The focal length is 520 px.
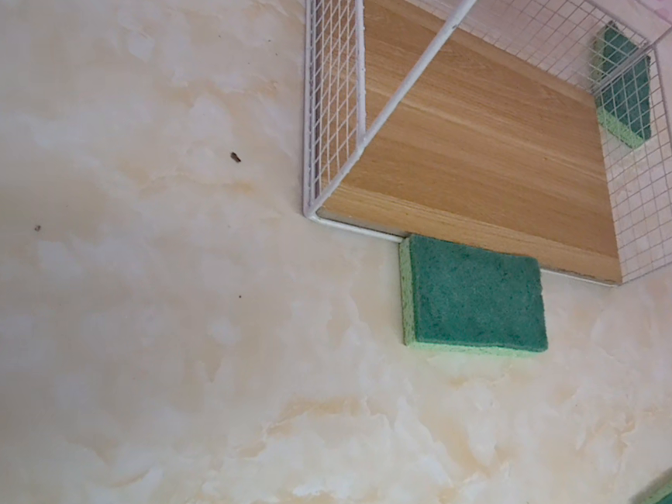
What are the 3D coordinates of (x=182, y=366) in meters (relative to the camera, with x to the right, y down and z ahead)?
(-0.077, 0.058, 0.287)

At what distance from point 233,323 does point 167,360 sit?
0.125 feet

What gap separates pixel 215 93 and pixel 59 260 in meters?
0.131

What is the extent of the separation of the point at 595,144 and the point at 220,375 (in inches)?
15.79

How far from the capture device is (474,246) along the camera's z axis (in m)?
0.383

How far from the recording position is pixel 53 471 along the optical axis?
252 mm

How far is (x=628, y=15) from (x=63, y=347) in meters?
0.684

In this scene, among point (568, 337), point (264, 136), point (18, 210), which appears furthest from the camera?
point (568, 337)

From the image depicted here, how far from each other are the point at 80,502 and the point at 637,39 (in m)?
0.697

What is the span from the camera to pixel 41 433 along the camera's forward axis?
0.256m

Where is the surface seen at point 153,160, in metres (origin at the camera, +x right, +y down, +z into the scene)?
(-0.096, -0.044, 0.323)

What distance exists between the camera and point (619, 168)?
51.0cm

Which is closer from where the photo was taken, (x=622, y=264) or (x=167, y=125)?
(x=167, y=125)

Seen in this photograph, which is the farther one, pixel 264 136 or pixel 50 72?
pixel 264 136

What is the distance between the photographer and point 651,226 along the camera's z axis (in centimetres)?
50.5

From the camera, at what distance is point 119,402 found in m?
0.271

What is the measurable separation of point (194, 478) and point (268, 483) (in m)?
0.037

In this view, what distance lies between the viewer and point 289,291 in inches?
12.82

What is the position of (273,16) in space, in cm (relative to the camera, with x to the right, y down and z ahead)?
(-3.7, -14.6, 39.2)

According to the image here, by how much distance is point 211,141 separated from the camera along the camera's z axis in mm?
341

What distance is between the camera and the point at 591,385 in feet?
1.305

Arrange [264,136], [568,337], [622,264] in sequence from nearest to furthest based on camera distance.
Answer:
[264,136]
[568,337]
[622,264]

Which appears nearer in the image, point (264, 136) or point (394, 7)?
point (264, 136)
